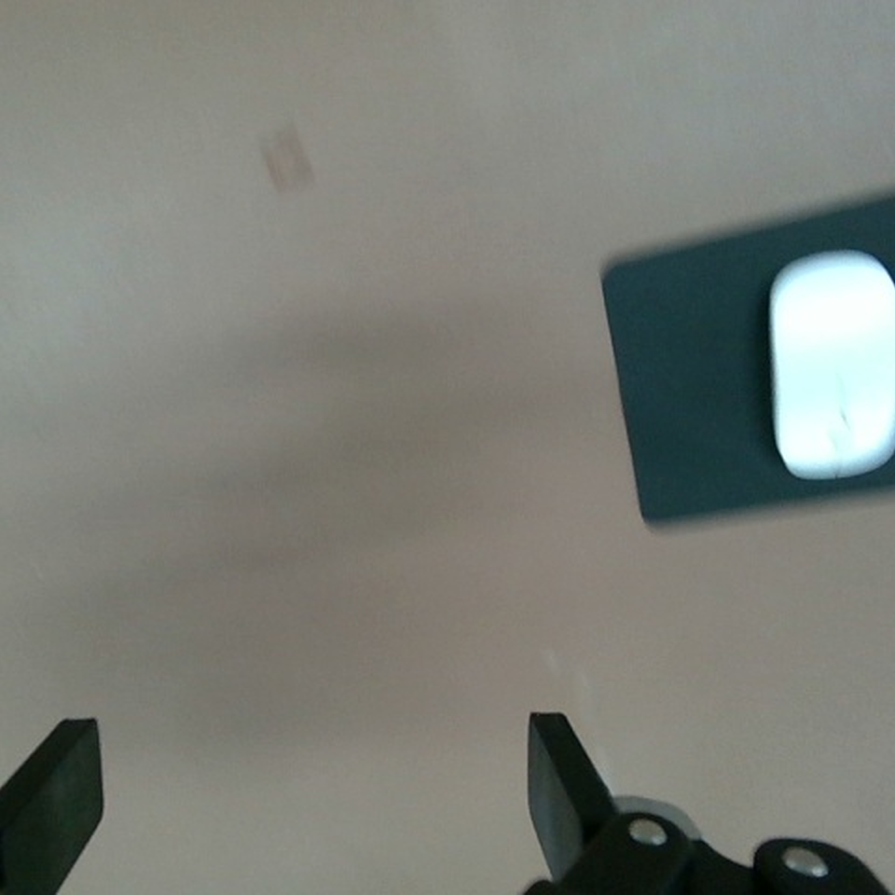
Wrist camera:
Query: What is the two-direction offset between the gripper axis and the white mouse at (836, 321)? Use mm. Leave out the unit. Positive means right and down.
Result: (249, -112)
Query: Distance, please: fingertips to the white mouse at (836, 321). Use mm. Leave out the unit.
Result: 344
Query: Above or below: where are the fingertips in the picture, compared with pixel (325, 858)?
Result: above
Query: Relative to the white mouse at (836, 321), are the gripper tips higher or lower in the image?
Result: lower
